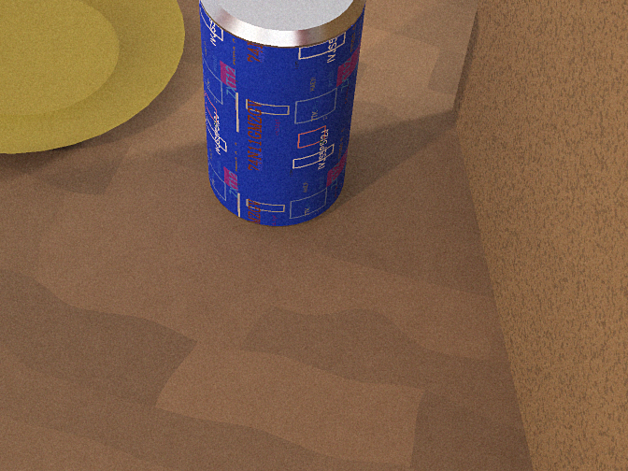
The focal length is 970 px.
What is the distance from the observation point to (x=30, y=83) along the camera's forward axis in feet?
1.643

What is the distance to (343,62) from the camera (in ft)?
1.262

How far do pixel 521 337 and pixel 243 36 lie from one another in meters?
0.168

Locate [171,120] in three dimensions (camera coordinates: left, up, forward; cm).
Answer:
(7.3, 5.9, 49.7)

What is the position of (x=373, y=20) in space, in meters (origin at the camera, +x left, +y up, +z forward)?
(-0.034, 0.122, 0.549)

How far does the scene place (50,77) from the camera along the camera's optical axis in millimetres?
504

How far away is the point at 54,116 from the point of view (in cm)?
48.4

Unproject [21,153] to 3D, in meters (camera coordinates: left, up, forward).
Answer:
(0.143, 0.040, 0.478)

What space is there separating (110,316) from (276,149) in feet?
0.341

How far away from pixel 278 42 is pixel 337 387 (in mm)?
147

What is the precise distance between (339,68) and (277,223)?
0.311ft

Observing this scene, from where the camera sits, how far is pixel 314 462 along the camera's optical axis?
392mm

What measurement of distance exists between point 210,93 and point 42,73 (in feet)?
0.460

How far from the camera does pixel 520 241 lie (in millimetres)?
402

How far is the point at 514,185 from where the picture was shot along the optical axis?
0.407 metres

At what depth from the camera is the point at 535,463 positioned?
39.1 centimetres

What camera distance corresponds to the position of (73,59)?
1.682ft

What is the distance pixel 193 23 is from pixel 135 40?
0.126 ft
